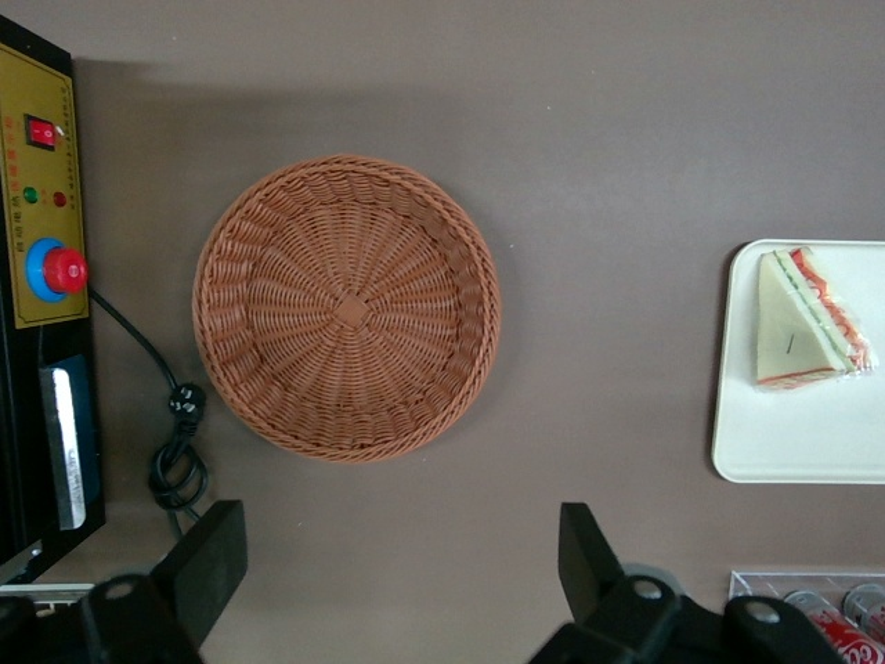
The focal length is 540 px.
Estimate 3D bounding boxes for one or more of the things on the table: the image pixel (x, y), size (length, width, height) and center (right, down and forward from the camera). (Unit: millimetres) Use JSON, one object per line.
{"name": "round wicker basket", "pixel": [347, 309], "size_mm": [283, 281, 57], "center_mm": [-91, -19, 535]}

